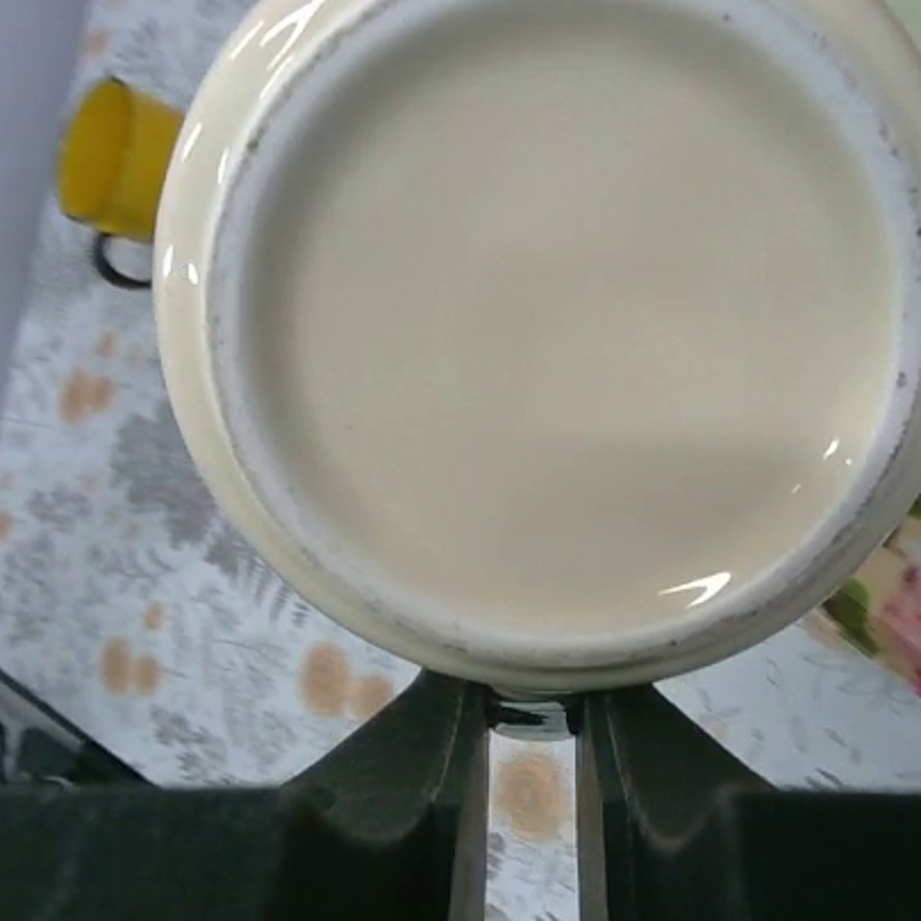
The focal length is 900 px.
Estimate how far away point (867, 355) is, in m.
0.08
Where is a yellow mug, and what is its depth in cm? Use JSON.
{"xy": [121, 133], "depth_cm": 56.3}
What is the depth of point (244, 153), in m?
0.07
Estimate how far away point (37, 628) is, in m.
0.68
